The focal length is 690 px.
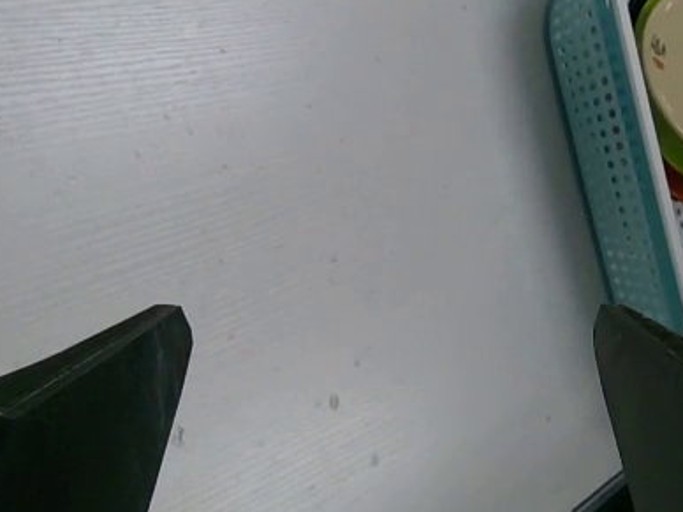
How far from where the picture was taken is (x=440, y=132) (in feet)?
1.486

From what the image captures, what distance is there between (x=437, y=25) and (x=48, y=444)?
0.412m

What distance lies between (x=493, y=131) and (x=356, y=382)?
0.200 m

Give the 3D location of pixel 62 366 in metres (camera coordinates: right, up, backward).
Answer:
(-0.043, -0.017, -0.111)

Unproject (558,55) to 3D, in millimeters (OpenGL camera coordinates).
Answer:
(159, 147, -489)

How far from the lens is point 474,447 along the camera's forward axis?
456mm

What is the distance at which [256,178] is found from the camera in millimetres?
388

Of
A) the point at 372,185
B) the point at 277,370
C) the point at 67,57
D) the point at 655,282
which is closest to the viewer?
the point at 67,57

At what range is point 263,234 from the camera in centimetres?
38.9

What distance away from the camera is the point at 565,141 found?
51.1cm

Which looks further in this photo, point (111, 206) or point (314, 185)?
point (314, 185)

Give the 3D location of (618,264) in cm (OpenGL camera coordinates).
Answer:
(20.8, -0.7, -49.8)

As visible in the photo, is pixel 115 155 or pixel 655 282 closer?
pixel 115 155

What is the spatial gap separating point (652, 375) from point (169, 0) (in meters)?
0.331

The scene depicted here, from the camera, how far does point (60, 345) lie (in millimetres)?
338

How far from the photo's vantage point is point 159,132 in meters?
0.363

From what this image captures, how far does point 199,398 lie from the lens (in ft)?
1.209

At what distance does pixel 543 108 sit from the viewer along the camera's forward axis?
501 millimetres

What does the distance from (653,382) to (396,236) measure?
0.323 m

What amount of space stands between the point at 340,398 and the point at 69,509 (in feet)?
1.015

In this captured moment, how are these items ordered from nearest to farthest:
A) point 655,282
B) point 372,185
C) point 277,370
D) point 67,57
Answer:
point 67,57 → point 277,370 → point 372,185 → point 655,282

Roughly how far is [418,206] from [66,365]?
346mm

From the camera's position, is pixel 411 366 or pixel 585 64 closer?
pixel 411 366
